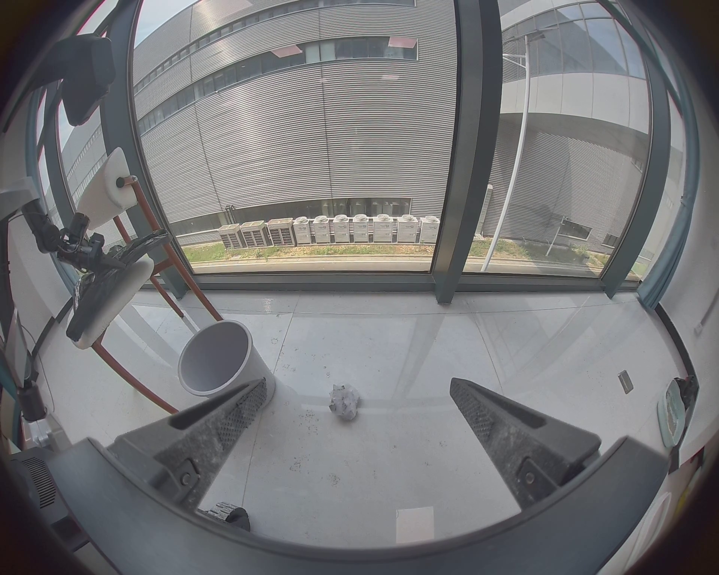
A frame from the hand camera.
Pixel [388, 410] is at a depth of 527 mm.
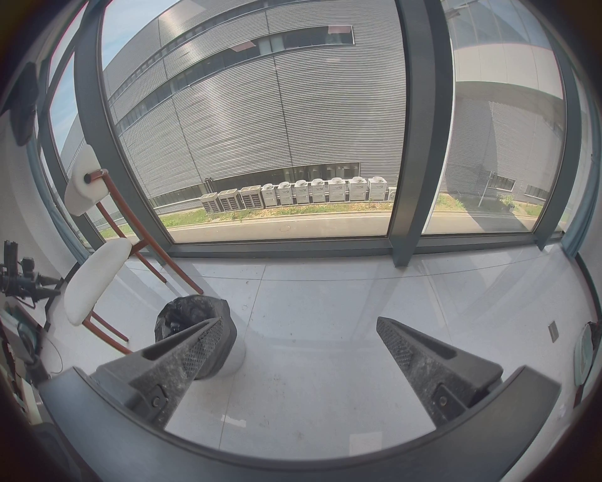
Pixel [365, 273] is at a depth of 718 mm.
